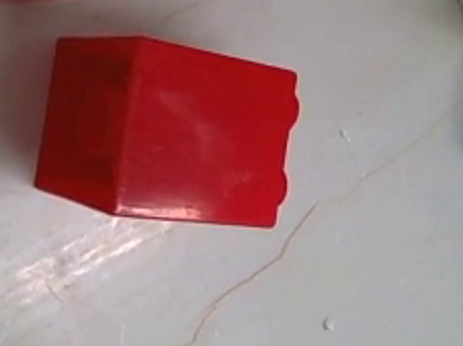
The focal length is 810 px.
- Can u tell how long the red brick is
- 49 mm
